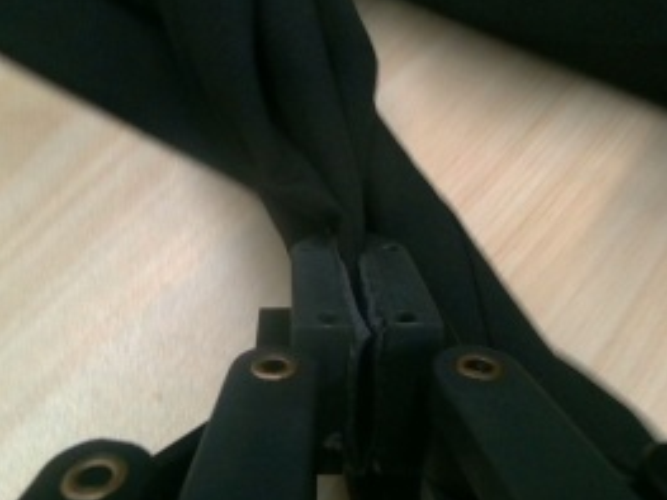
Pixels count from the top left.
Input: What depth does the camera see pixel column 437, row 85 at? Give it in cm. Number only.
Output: 16
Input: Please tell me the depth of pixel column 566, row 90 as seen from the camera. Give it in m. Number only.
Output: 0.17
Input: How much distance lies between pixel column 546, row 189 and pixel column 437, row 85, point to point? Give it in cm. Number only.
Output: 4
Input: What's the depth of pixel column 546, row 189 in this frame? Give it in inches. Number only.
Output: 6
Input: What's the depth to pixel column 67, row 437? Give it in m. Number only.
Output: 0.11
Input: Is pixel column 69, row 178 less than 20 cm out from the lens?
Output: Yes.
